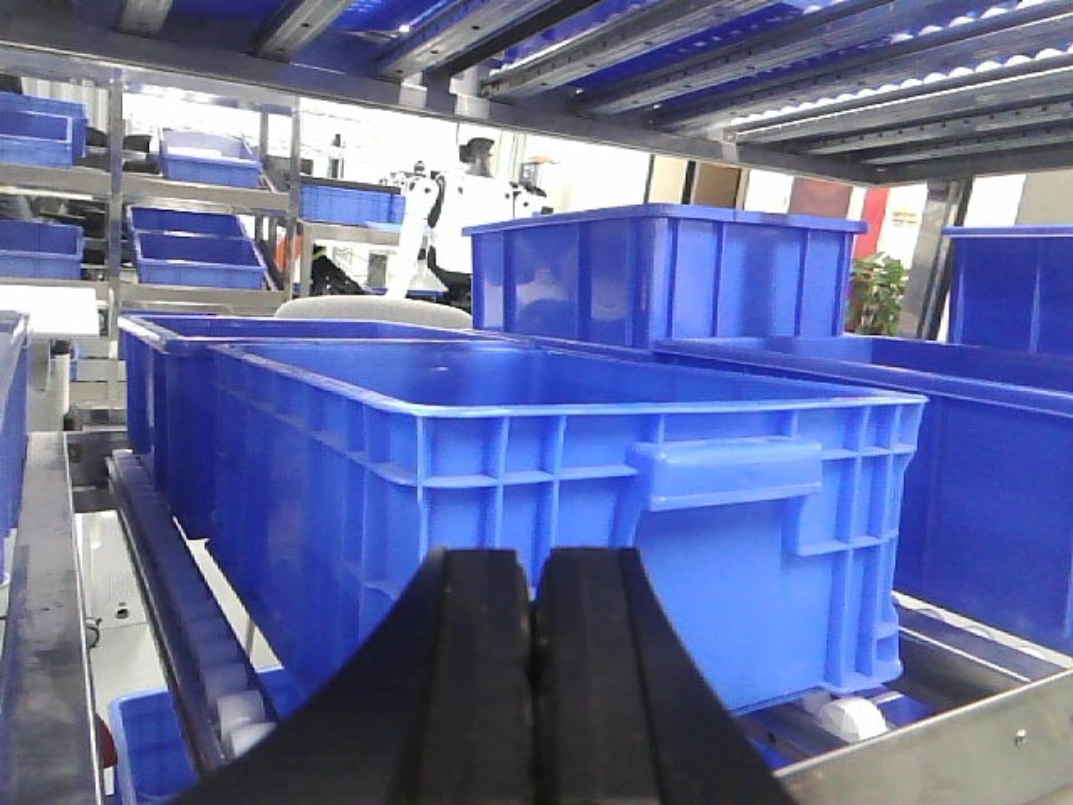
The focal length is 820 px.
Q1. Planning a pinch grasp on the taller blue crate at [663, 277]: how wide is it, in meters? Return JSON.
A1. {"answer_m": 0.146}

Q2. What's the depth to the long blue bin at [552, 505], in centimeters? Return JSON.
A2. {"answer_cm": 34.1}

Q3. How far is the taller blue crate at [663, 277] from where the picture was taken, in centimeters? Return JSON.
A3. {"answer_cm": 90.2}

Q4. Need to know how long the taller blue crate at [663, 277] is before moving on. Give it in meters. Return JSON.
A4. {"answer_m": 0.541}

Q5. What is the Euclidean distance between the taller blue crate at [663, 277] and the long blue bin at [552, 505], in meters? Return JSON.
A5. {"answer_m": 0.600}

